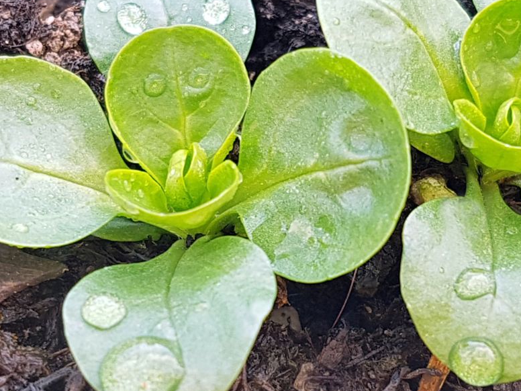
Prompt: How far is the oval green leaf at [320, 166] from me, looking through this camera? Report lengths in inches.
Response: 3.8

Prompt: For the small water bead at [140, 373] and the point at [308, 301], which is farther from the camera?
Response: point at [308, 301]

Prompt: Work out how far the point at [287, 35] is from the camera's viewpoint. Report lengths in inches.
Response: 4.7

